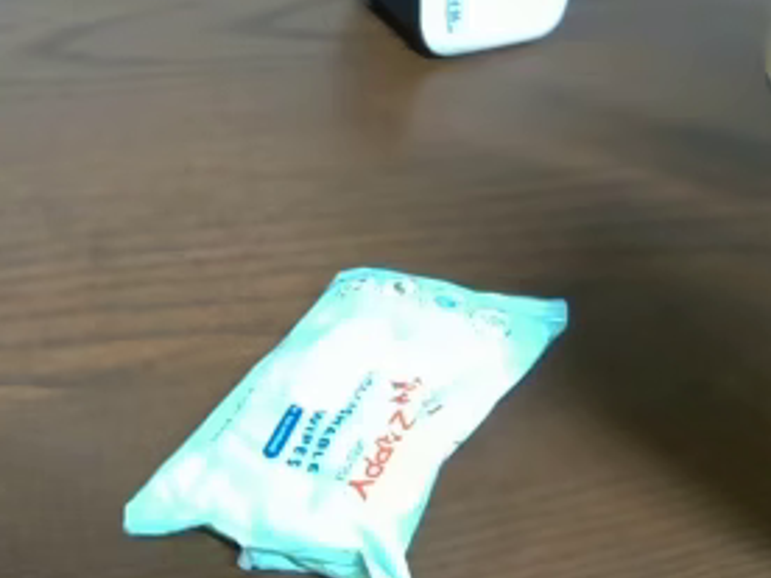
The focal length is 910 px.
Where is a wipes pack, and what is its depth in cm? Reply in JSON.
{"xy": [303, 473], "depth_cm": 24.5}
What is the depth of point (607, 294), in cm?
33.5
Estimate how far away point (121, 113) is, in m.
0.427
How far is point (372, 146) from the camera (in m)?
0.408
